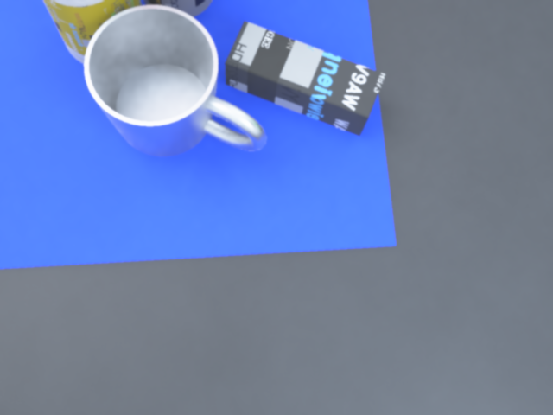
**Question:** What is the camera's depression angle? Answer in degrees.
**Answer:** 75

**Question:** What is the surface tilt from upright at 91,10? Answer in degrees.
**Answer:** 0

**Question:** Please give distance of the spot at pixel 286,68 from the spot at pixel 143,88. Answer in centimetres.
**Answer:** 10

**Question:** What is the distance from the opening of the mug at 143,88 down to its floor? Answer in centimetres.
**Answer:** 6

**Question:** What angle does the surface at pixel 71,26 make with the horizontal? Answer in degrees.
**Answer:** 90

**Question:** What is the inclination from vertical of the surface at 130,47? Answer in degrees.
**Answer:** 5

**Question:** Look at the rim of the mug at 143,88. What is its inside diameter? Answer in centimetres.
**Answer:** 7

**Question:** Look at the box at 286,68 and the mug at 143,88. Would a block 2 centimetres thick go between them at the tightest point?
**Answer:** No

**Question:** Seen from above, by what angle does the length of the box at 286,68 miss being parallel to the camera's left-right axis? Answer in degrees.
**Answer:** 21

